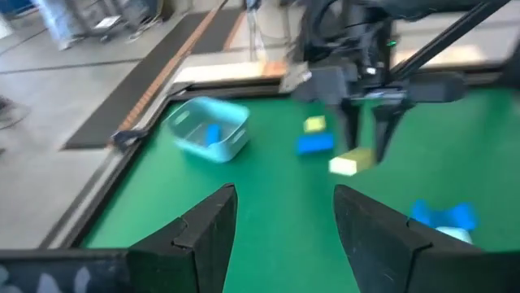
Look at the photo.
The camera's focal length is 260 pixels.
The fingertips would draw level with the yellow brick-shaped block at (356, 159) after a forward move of 172 millimeters.
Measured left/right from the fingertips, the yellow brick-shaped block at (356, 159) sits 93 millimeters to the right.
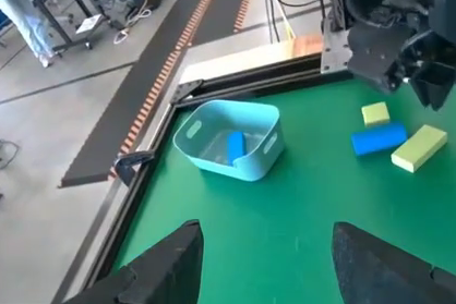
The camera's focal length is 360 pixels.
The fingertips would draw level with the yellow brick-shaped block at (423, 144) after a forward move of 305 millimeters.
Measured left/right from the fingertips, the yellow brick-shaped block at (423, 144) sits 209 millimeters to the right.
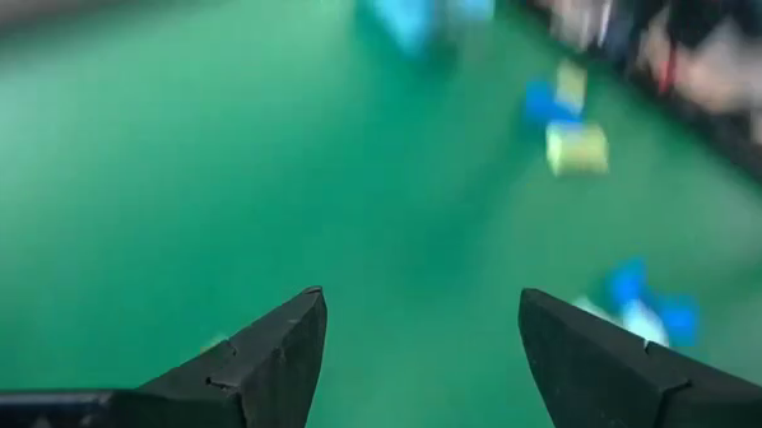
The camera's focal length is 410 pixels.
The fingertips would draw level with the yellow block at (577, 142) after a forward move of 359 millimeters.
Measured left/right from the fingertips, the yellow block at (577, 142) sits 196 millimeters to the right.
